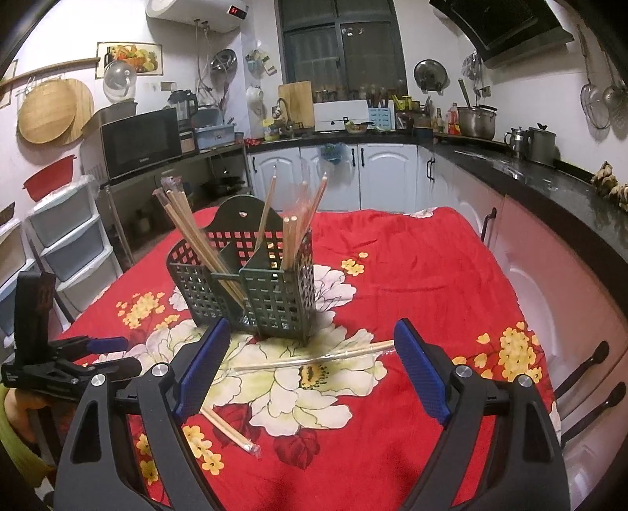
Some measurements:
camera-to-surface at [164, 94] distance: 1.175 metres
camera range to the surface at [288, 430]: 0.182 metres
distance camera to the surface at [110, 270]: 0.806 metres
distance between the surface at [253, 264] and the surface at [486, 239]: 0.502 metres
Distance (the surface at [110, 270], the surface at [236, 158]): 1.274 metres
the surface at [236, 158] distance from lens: 1.715 metres
